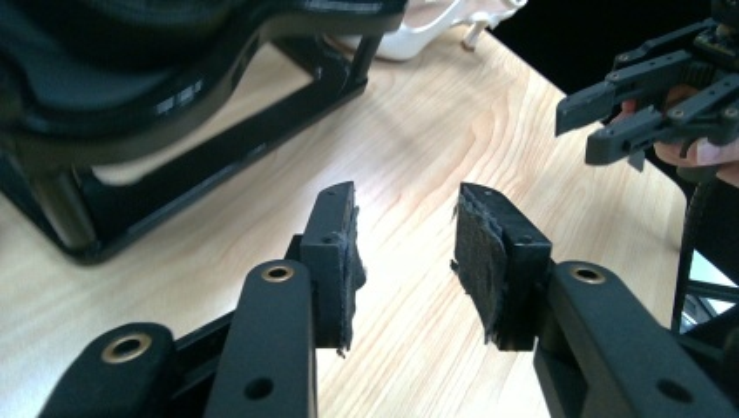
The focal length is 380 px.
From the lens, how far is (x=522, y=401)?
249 millimetres

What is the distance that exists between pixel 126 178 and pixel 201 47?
0.120 metres

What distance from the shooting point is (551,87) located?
1.635ft

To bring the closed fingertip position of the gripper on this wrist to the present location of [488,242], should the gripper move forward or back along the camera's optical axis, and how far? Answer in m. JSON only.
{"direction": "back", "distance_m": 0.024}

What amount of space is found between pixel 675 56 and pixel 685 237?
0.821 ft

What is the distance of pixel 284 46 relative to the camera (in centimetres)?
34.3

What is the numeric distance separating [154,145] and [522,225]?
0.138 meters

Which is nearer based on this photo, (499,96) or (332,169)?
(332,169)

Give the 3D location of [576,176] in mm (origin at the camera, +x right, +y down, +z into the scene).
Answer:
(224, -35, 409)

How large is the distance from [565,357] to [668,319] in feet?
1.199

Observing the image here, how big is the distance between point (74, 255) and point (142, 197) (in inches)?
1.78

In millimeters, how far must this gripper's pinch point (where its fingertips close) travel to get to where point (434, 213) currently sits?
201

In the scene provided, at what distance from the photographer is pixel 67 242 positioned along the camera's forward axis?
0.189 metres

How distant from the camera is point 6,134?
0.122 metres

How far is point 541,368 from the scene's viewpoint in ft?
0.249

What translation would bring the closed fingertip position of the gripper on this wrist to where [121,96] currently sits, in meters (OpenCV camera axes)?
(-0.102, -0.044, 0.027)

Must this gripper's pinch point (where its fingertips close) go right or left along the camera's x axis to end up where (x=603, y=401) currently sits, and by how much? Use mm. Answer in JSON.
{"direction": "right", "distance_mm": 23}

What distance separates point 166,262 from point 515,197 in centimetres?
29.1

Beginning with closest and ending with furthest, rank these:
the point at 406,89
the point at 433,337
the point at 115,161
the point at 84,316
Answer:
the point at 115,161, the point at 84,316, the point at 433,337, the point at 406,89

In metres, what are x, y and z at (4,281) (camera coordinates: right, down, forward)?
(-0.180, 0.035, 0.185)

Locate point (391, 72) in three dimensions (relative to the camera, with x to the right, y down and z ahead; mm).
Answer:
(22, -141, 390)

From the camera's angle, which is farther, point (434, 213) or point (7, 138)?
point (434, 213)

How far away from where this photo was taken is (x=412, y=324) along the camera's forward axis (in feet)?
0.821

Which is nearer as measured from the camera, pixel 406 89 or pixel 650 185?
pixel 406 89

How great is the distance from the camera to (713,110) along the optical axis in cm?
21.0

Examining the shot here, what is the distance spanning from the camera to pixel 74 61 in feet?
0.440

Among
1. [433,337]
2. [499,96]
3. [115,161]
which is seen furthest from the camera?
[499,96]
